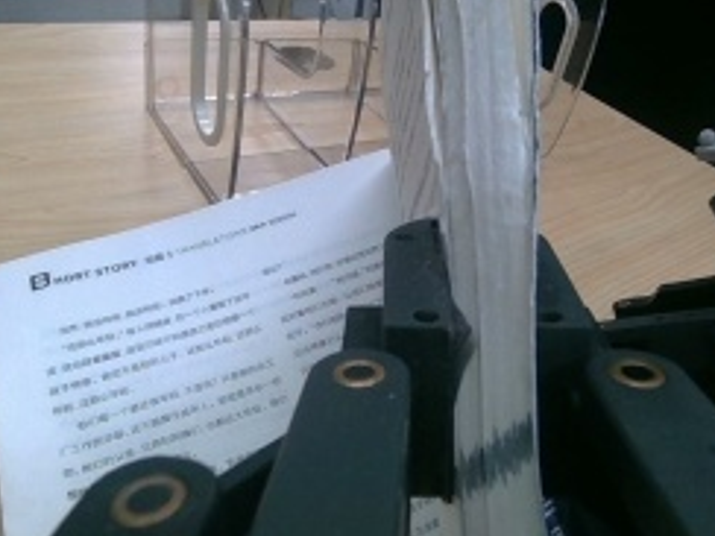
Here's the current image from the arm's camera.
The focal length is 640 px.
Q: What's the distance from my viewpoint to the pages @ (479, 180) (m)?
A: ~0.082 m.
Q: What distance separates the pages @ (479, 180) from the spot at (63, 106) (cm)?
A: ~37.1 cm.
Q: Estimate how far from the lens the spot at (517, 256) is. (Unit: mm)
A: ~81 mm.
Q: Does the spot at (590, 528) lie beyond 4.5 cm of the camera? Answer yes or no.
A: Yes.
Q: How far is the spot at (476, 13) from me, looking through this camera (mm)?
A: ~83 mm.
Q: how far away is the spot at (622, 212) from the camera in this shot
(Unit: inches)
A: ~16.6 in.
